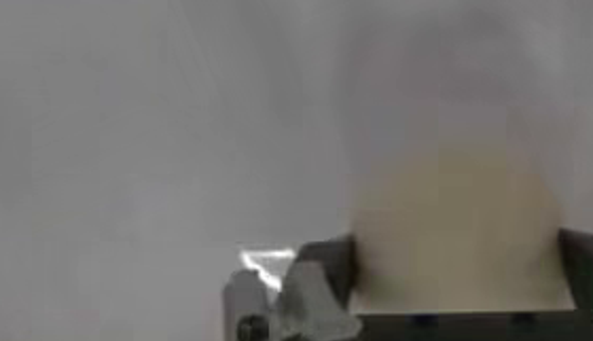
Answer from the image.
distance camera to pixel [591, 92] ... 0.235 metres
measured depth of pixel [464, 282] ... 0.217 metres
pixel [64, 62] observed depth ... 0.252 metres
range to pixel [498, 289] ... 0.216 metres
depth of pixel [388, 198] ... 0.228 metres
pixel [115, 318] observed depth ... 0.257 metres
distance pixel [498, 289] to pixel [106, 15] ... 0.159 metres
